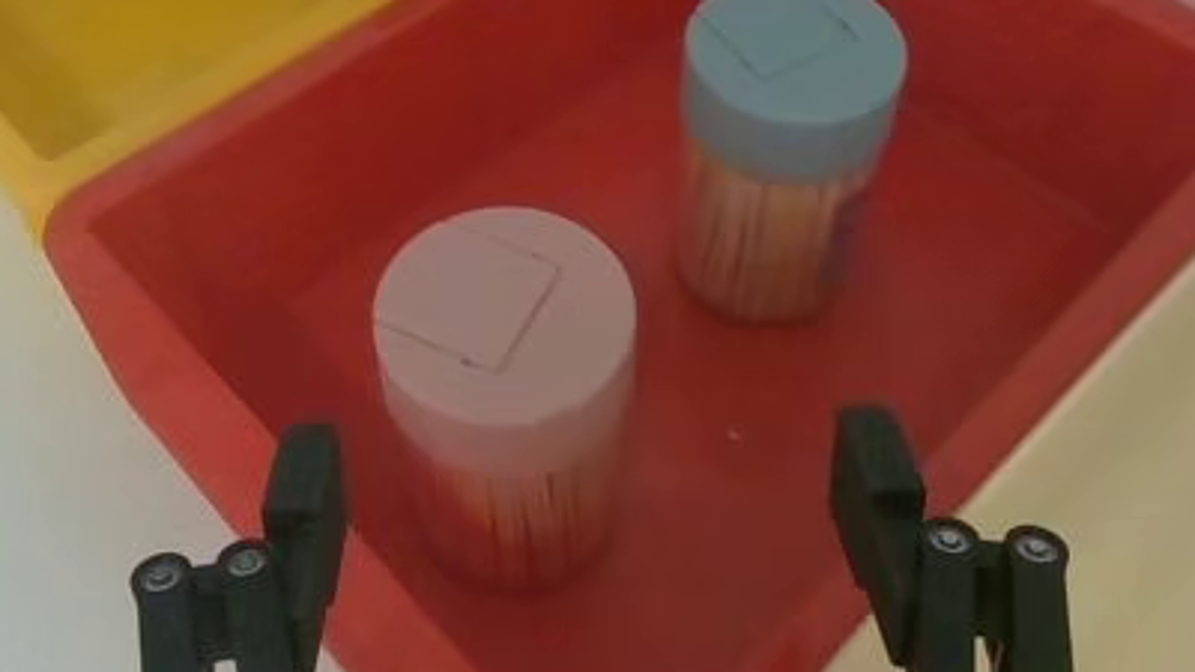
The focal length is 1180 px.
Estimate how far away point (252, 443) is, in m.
0.223
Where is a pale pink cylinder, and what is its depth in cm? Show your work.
Position in the image: (509, 306)
Edges: (386, 398), (628, 398)
Apparent size = 628 − 386 = 242 px
True size ≈ 4.6 cm
Distance from the camera = focal length × true size ÷ apparent size = 1180 × 4.6 ÷ 242 = 22.4 cm
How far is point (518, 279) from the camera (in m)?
0.229
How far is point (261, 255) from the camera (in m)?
0.302
